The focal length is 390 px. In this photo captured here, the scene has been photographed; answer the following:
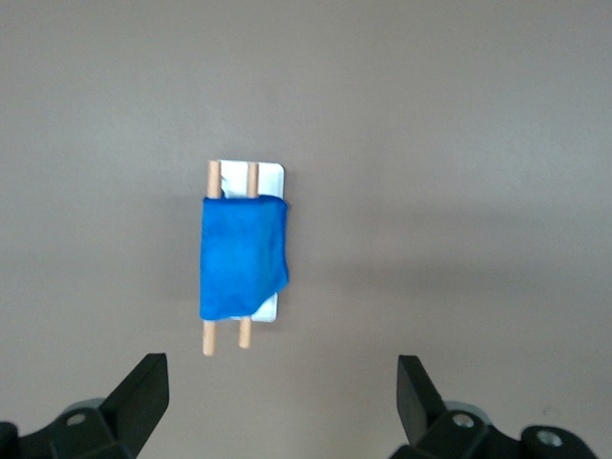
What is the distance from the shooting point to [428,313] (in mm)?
610

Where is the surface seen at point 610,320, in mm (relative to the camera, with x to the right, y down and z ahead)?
(480, 144, 607)

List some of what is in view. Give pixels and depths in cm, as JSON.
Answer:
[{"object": "towel", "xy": [240, 259], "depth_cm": 48.3}]

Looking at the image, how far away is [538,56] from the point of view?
562mm

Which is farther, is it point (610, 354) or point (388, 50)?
point (610, 354)

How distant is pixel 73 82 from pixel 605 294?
87.4cm

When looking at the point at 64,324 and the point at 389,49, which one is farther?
the point at 64,324

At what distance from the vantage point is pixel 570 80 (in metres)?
0.56

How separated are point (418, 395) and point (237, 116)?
527mm

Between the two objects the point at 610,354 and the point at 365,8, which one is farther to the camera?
the point at 610,354

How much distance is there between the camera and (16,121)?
1.917 feet

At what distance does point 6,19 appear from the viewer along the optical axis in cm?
56.8

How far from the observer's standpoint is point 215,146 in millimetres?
585

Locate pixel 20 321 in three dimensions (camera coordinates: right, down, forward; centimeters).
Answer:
(-45.8, 14.8, 62.2)

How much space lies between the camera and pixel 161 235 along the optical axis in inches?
23.71

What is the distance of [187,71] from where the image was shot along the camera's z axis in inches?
22.53

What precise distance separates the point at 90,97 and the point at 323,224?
0.40 meters

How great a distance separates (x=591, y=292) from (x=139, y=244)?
70.9 cm
